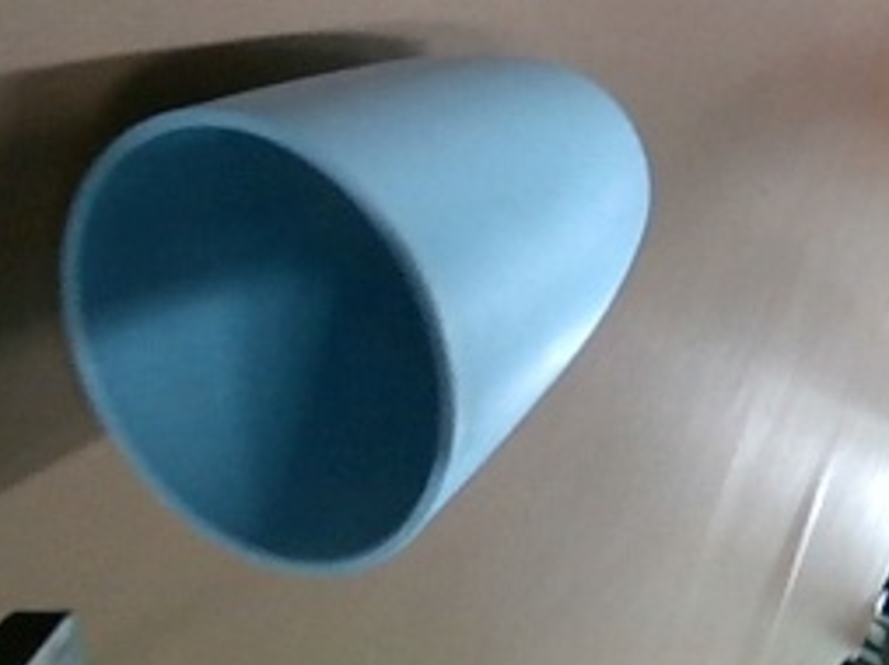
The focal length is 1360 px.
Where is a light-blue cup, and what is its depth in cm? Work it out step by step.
Location: (334, 278)
Edge pixels: (138, 465), (539, 64)
Span in the image = √((539 - 138)² + (465 - 64)²) = 567 px
True span ≈ 10.8 cm
Depth = focal length × true span / span in the image = 1360 × 10.8 / 567 = 25.9 cm
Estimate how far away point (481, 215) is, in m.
0.216
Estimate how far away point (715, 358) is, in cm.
58.0
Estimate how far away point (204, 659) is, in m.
0.314
